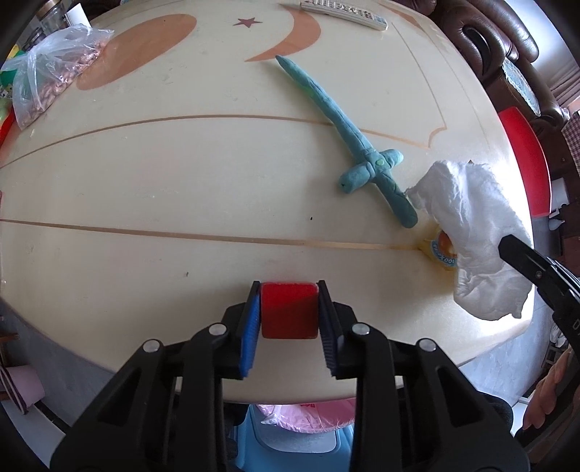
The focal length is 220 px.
Q: Distance from camera to the red block: does it exceed 5.1 cm? Return a boolean. If it isn't there, say "not visible".
A: True
Q: Estimate, in the real 3D scene, the distance from the counter at (181, 182) to the spot at pixel (370, 290). [centimeters] Leave out the unit. If it isn't there, say "not visible".
A: 15.6
